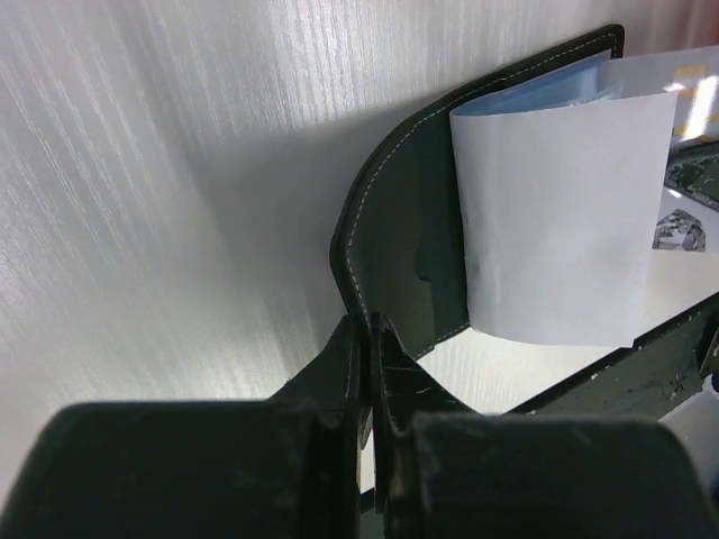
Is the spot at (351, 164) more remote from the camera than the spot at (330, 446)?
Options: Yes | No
Yes
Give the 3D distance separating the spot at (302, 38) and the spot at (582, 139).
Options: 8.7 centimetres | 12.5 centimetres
8.7 centimetres
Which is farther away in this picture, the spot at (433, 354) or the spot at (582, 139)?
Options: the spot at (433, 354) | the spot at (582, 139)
the spot at (433, 354)
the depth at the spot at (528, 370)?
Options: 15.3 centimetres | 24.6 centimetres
24.6 centimetres
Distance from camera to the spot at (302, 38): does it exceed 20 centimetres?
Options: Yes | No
No
